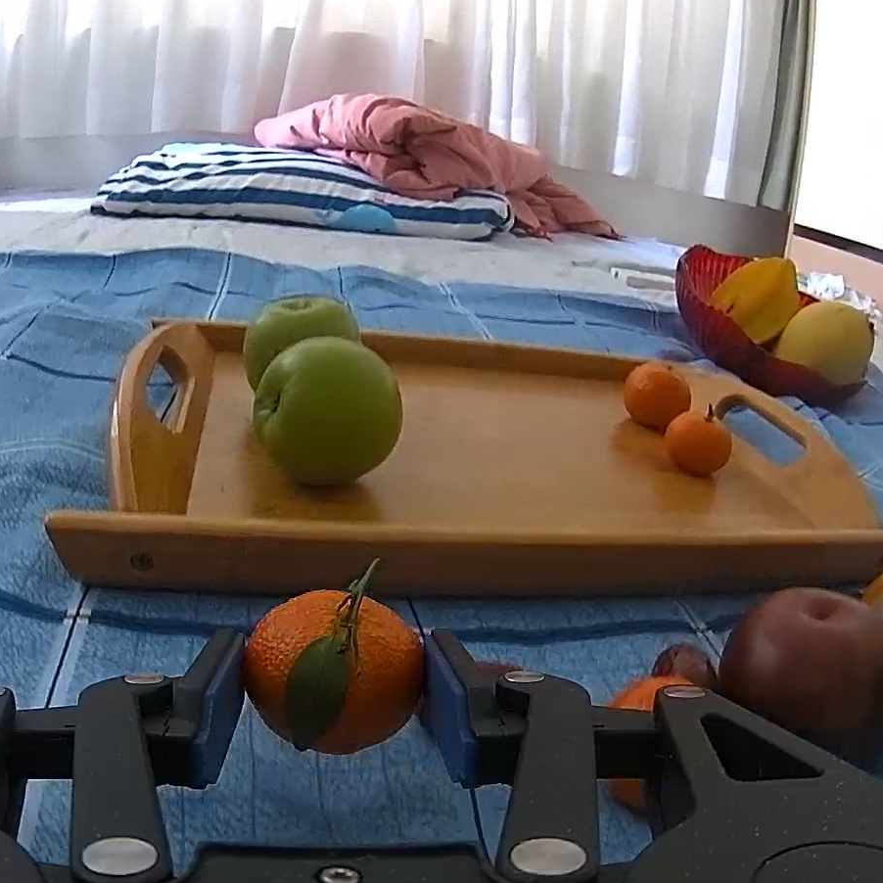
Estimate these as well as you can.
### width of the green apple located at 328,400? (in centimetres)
Best guess: 5.8 cm.

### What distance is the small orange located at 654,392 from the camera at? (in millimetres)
It's 392 mm away.

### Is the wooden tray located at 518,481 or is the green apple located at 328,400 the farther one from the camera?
The wooden tray is the more distant one.

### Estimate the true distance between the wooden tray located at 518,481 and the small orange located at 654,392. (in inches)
approx 5.1 in

